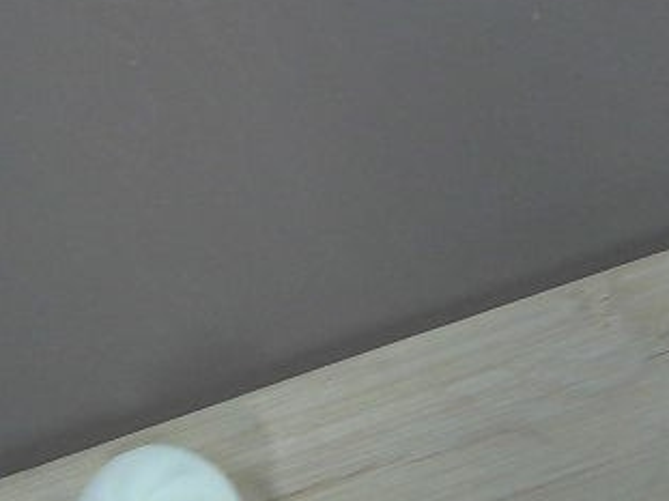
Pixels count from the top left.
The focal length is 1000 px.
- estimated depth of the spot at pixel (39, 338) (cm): 38.4
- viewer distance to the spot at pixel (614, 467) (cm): 37.1
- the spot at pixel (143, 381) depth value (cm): 38.4
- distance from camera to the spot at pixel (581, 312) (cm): 37.5
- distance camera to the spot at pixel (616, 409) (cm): 37.2
